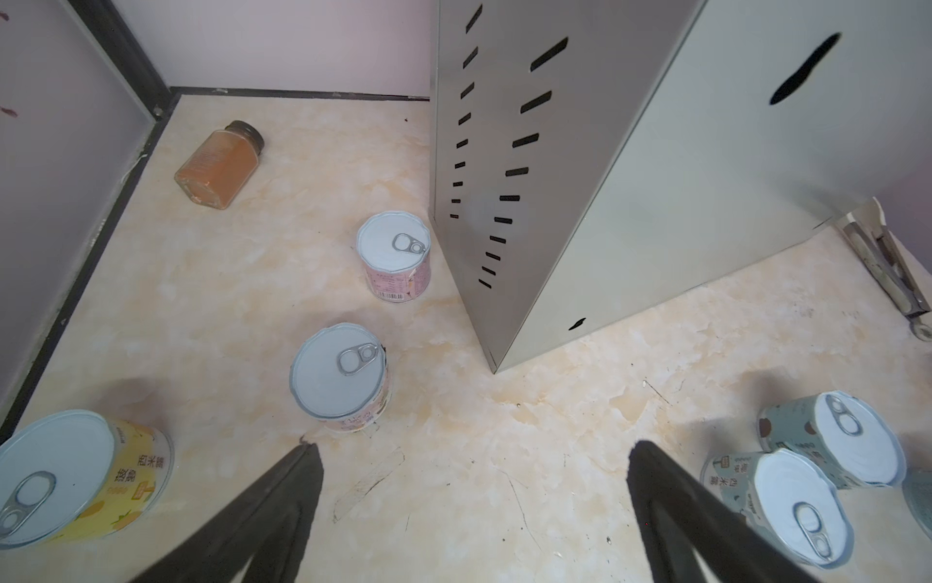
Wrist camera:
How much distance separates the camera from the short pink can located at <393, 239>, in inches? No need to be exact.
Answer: 13
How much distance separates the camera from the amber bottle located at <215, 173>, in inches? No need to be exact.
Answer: 15
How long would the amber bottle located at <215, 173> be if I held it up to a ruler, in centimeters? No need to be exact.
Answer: 11
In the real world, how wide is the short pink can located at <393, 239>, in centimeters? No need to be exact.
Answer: 7
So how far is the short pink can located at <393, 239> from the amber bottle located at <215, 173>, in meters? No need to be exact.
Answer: 0.23
